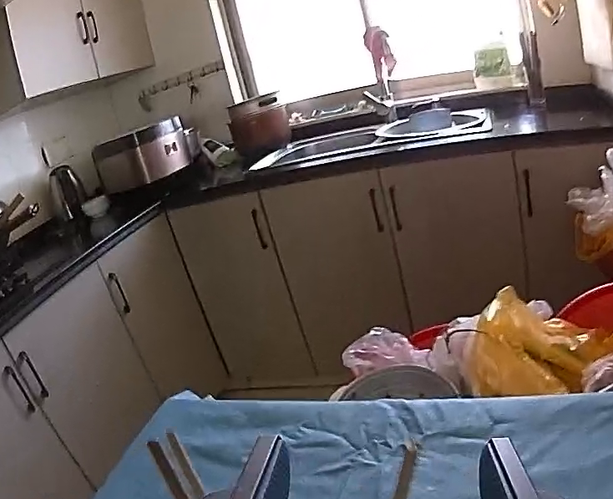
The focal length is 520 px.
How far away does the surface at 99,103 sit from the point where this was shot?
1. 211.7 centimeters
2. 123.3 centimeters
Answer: 1
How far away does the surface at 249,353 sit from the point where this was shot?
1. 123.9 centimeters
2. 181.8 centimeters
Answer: 2
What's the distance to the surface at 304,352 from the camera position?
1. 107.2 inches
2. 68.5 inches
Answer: 2
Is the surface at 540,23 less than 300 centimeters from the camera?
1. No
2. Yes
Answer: 2
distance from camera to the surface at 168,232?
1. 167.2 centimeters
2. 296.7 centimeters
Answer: 1
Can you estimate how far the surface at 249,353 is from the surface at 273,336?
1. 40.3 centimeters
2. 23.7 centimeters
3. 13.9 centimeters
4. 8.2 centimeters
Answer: 3
